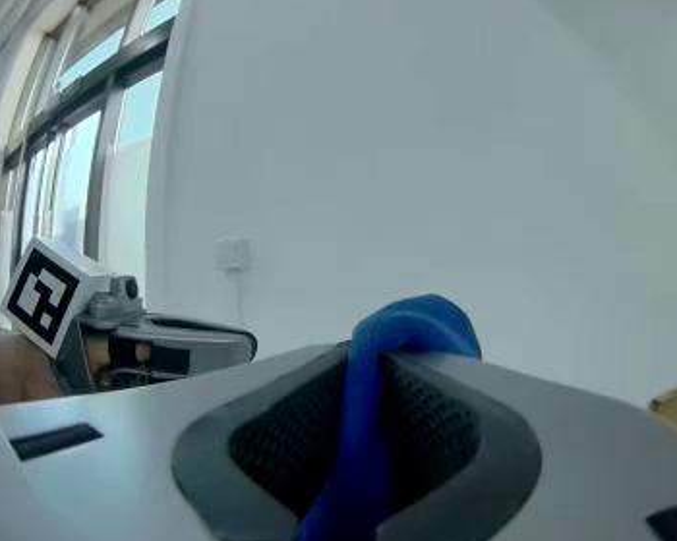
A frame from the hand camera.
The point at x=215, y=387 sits 8 cm from the camera.
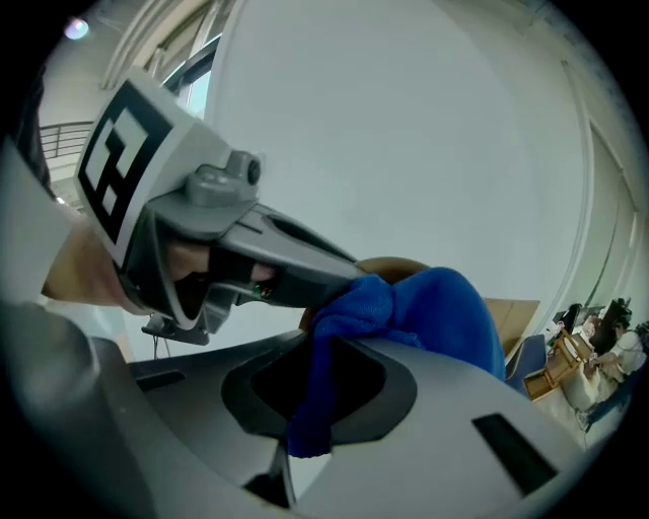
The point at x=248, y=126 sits 53 cm from the camera.
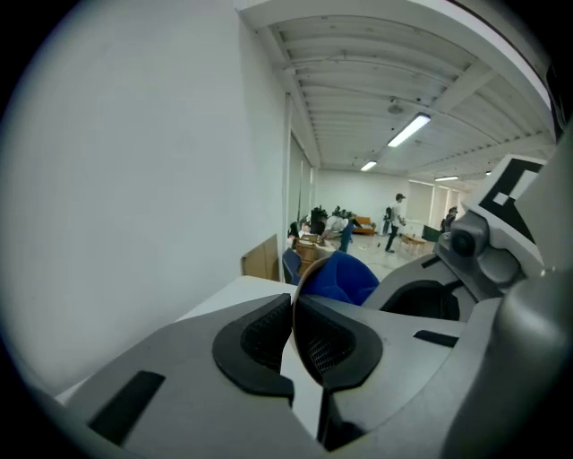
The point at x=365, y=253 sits 341 cm from the camera.
